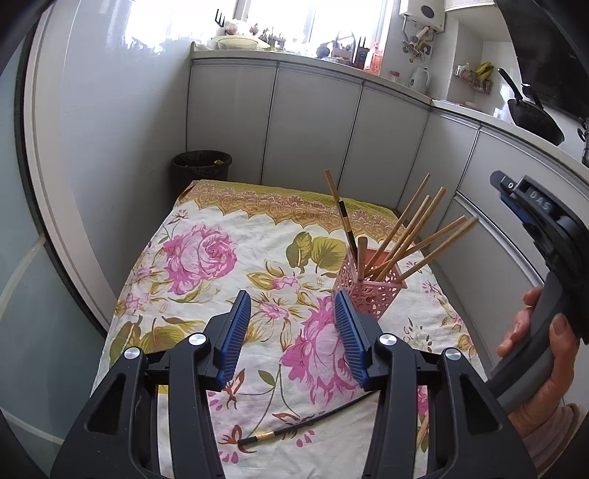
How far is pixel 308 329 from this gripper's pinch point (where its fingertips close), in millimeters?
202

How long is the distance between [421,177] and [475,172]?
378 millimetres

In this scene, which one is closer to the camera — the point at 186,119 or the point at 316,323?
the point at 316,323

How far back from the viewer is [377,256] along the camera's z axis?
0.292 m

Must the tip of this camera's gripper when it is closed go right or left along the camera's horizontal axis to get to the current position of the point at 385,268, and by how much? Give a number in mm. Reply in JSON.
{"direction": "right", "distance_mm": 122}

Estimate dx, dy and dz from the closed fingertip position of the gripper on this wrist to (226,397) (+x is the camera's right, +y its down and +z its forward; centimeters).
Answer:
(-7.8, 14.4, 7.7)

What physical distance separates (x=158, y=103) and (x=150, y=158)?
20.7cm

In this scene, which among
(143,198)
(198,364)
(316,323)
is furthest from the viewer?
(143,198)

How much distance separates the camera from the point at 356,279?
267 mm

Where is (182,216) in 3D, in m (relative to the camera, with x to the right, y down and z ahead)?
(-0.247, -0.055, 0.454)

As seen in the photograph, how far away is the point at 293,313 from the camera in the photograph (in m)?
0.329

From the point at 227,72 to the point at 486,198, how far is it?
46.64 inches

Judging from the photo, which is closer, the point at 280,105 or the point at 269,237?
the point at 269,237

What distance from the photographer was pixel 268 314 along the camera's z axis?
319mm

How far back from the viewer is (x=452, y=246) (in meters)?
0.800

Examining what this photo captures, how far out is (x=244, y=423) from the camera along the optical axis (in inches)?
7.32

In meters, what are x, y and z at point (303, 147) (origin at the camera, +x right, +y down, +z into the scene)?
(0.045, -0.451, 1.030)

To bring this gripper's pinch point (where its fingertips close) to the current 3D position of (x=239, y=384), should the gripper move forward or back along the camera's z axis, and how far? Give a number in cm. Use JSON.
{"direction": "forward", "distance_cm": 9.5}

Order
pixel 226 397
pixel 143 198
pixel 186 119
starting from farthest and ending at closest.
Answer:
1. pixel 186 119
2. pixel 143 198
3. pixel 226 397

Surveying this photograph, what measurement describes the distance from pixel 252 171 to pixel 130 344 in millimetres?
992

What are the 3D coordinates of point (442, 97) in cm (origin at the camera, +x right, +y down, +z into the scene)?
(99.6, -96.4, 105.7)

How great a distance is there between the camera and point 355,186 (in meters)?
1.183

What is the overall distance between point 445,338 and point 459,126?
92.3 cm

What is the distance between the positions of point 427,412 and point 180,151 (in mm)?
1203

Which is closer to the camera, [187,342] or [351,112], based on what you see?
[187,342]

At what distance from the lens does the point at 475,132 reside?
63.0cm

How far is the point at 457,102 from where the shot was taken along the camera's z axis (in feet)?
3.359
